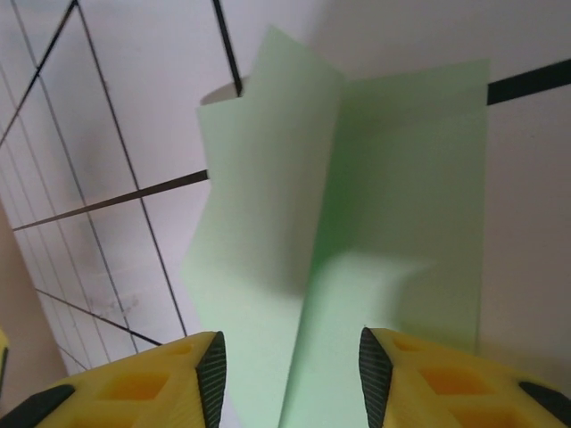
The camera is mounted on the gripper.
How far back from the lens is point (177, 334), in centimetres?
~21.1 cm

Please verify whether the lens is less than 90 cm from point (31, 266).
yes

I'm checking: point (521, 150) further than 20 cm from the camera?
no

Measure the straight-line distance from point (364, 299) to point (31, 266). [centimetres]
~59.1 cm

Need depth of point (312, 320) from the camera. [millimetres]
~122 mm

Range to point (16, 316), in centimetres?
~56.9 cm

